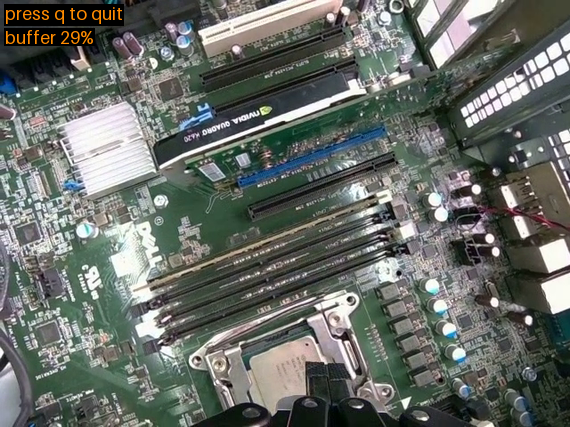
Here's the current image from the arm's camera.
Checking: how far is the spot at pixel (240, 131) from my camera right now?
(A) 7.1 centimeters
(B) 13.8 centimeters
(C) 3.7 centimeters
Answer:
B
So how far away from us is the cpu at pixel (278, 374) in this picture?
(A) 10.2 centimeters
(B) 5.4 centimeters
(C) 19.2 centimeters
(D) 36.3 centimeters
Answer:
C
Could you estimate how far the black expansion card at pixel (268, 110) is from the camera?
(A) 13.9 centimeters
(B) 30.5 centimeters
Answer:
A
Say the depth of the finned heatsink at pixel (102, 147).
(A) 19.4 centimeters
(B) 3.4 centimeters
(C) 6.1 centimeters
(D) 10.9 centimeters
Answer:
A
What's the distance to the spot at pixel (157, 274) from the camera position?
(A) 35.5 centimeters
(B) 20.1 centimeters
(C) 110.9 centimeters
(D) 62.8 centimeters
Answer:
B
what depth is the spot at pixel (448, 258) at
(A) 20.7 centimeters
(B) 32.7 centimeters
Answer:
A
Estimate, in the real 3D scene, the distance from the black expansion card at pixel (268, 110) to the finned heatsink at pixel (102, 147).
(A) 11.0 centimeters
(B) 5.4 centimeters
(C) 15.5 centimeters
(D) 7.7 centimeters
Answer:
A
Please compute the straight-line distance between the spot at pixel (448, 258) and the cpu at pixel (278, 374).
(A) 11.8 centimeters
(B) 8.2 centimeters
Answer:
A
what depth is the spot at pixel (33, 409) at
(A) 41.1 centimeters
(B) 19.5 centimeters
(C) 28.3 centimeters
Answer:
B
